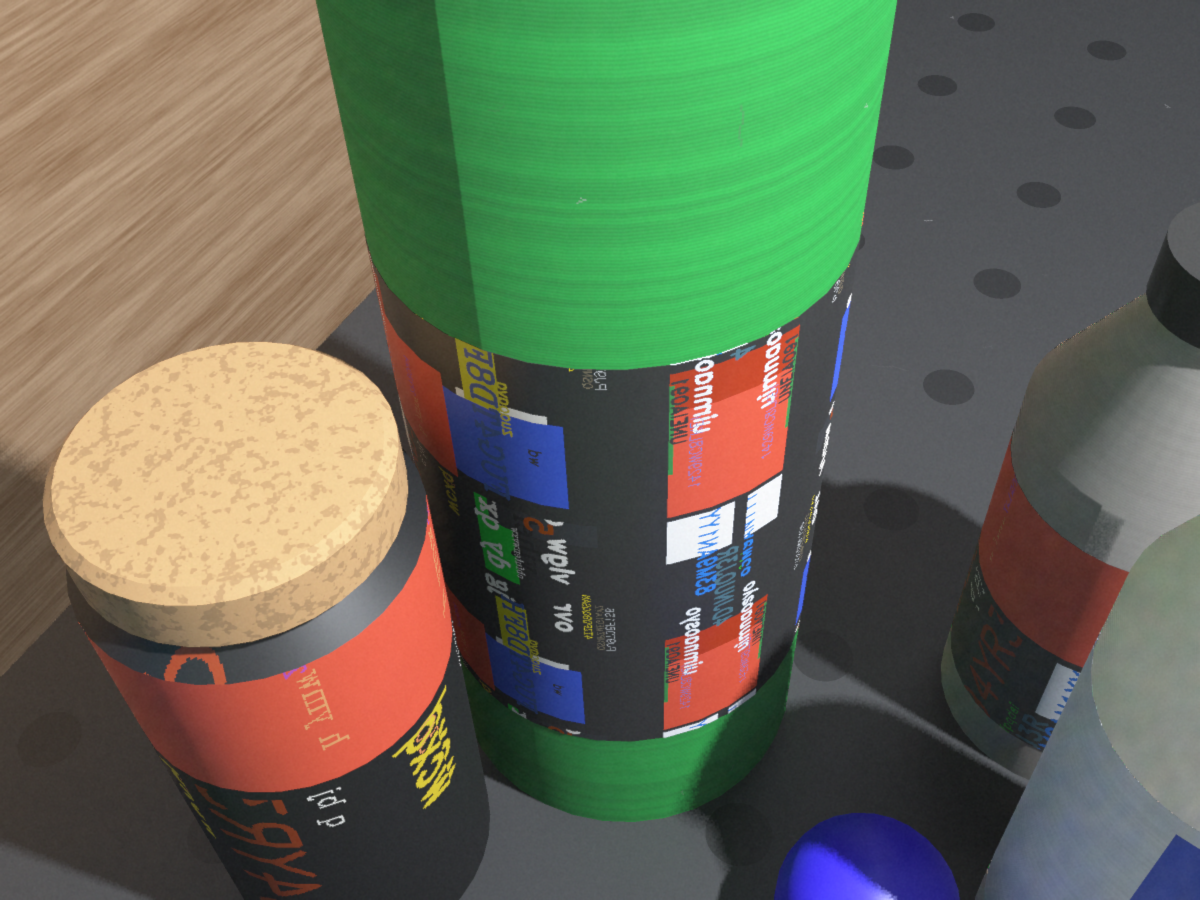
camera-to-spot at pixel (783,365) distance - 205 mm
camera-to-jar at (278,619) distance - 191 mm
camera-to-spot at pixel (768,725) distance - 307 mm
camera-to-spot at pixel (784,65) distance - 160 mm
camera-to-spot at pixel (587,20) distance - 149 mm
